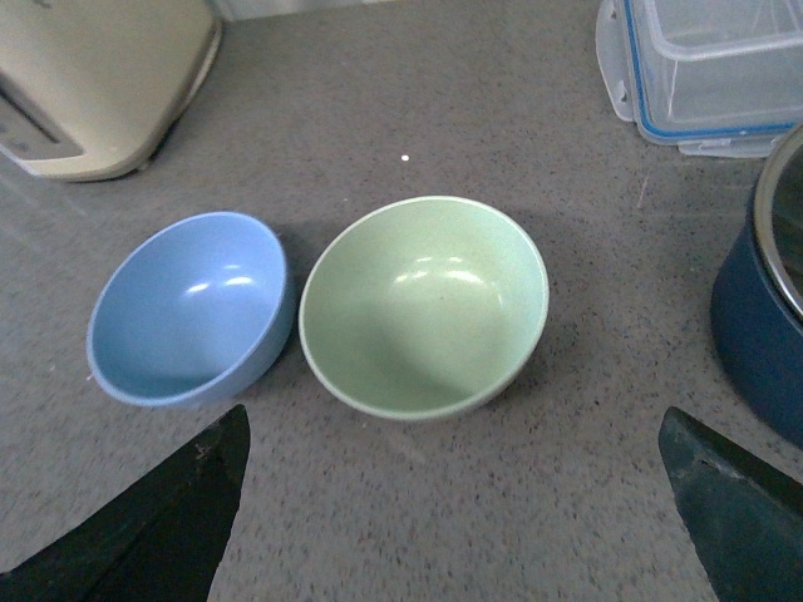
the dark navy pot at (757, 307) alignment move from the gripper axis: 137 millimetres to the right, 32 millimetres down
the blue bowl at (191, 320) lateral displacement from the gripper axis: 155 millimetres to the left
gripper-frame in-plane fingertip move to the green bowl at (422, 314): 4 millimetres to the right, 90 millimetres down
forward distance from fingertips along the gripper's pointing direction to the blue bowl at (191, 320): 218 millimetres
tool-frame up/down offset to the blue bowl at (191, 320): 111 millimetres down
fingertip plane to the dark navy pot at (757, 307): 100 millimetres
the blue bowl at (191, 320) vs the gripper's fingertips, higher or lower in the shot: higher
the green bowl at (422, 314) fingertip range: 213 millimetres
